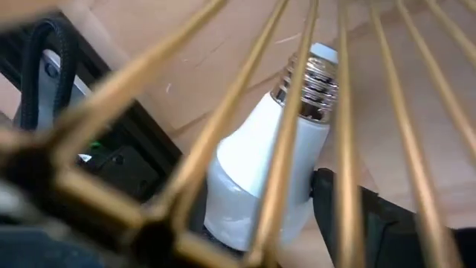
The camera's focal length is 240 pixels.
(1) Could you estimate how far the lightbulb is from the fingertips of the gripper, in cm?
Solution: 1.8
